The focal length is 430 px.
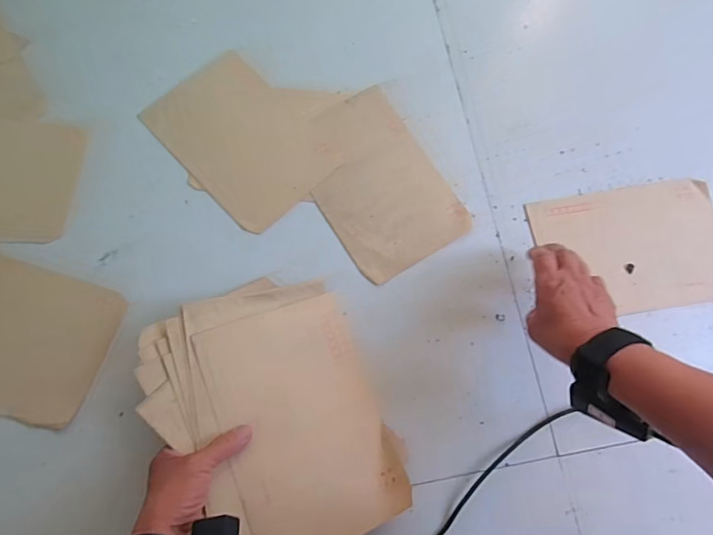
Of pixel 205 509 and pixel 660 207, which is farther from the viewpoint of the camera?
pixel 660 207

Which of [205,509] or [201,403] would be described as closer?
[205,509]

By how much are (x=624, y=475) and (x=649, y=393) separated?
210 mm

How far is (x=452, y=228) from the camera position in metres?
0.534

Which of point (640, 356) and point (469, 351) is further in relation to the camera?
point (469, 351)

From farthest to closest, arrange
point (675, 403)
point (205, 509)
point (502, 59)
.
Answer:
point (502, 59)
point (205, 509)
point (675, 403)

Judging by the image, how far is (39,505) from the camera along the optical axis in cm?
44.8

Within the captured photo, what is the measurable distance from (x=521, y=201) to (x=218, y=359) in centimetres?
41.1

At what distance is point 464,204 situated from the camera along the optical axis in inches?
21.47

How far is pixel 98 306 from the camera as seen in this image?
2.417 feet

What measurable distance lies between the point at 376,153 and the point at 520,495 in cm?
43.3

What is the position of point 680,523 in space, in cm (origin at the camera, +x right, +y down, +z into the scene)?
(32.9, 26.0, 43.4)

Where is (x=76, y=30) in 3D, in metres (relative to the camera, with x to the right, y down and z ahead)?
(-0.392, -0.332, 0.599)

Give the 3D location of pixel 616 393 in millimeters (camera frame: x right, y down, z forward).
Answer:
(204, 99, 335)

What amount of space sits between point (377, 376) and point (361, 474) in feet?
0.334

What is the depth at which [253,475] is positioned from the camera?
405 millimetres

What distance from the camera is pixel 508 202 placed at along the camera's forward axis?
546mm

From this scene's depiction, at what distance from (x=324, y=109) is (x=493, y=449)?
0.470 meters

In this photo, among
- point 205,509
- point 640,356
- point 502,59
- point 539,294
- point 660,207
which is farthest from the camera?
point 502,59

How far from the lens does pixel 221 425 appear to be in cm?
42.1

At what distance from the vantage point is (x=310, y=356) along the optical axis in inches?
18.73

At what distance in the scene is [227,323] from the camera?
0.464m

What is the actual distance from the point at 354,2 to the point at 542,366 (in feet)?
1.872
